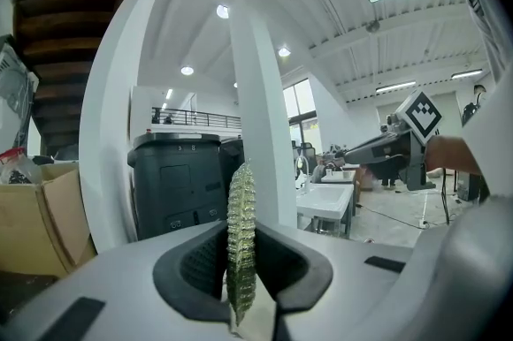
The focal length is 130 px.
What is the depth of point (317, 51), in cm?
180.8
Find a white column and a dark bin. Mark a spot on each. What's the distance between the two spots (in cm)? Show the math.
White column: pixel (266, 137), depth ≈ 74.5 cm
Dark bin: pixel (178, 176), depth ≈ 68.8 cm
Gap across the image ≈ 53.2 cm
Depth gap = 74.5 − 68.8 = 5.7 cm
Distance = √(gap across the image² + depth gap²) = √(53.2² + 5.7²) = 53.5 cm
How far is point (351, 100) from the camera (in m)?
3.859
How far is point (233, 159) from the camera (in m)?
1.178
